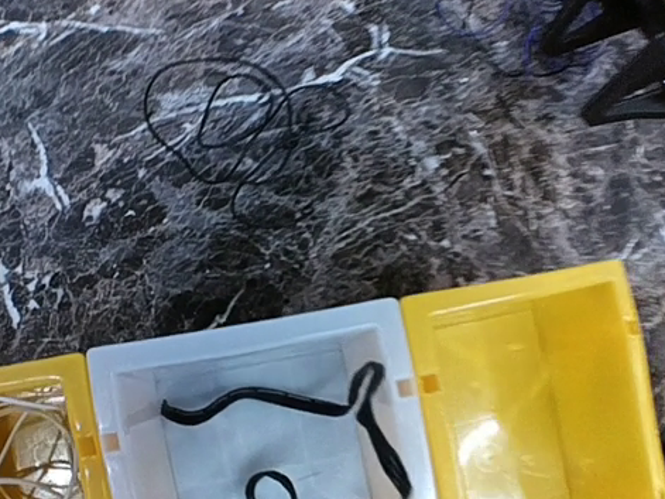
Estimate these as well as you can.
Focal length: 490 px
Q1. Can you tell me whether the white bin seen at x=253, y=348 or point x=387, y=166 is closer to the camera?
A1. the white bin seen at x=253, y=348

